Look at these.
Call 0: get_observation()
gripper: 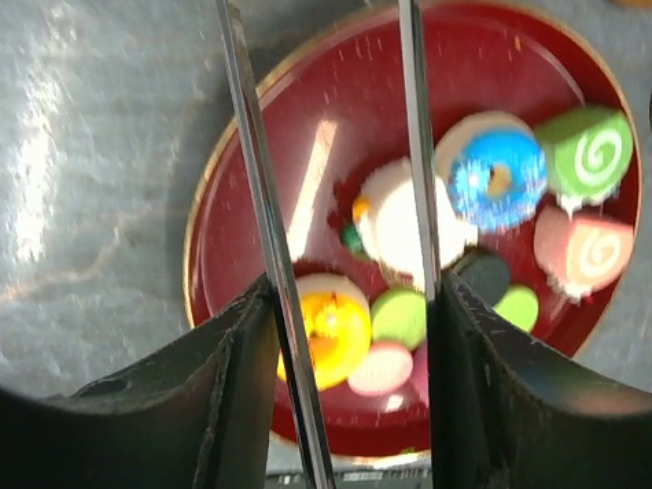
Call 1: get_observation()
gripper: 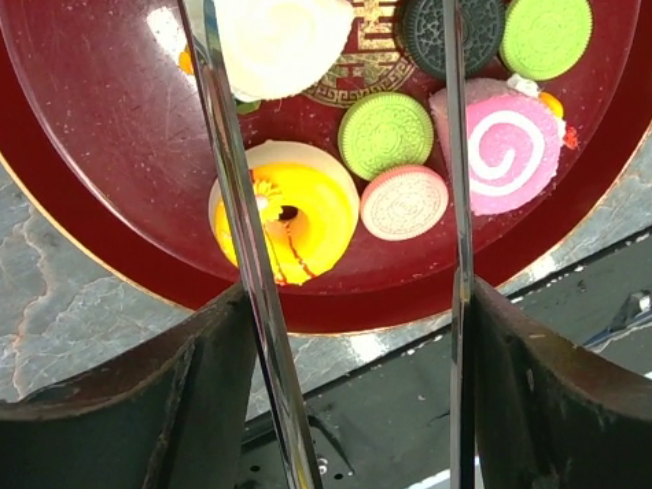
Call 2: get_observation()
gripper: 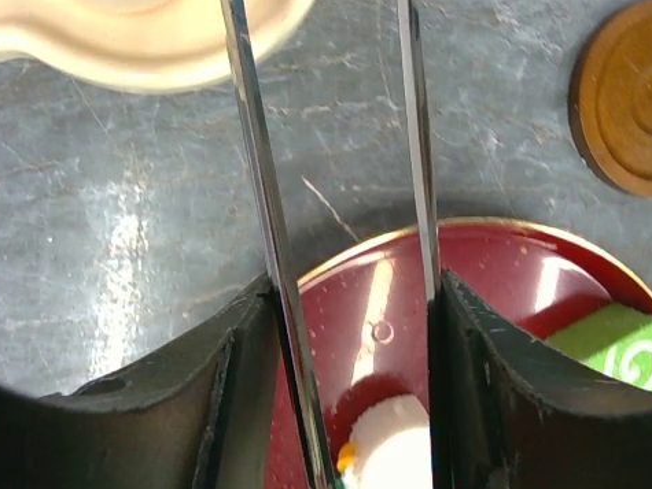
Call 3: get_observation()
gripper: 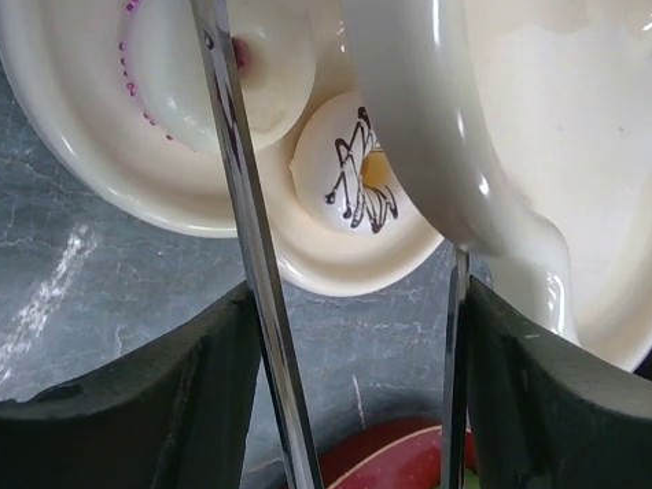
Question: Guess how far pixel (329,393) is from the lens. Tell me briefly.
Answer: It's about 12.6 in away.

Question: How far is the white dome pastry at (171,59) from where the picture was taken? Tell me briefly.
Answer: 6.8 in from the camera.

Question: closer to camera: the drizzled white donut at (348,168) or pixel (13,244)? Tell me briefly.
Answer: Pixel (13,244), by the look of it.

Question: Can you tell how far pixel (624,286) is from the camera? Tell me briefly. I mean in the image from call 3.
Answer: Maybe 7.2 in.

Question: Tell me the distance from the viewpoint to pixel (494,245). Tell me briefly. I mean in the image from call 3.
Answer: 4.1 in, roughly.

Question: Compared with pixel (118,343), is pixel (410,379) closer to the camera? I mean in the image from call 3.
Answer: Nope.

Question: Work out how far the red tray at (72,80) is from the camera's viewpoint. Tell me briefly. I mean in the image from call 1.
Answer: I'd estimate 9.1 in.

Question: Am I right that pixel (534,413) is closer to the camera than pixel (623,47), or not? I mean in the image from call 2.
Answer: Yep.

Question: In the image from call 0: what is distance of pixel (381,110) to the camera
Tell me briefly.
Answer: Around 11.8 in.

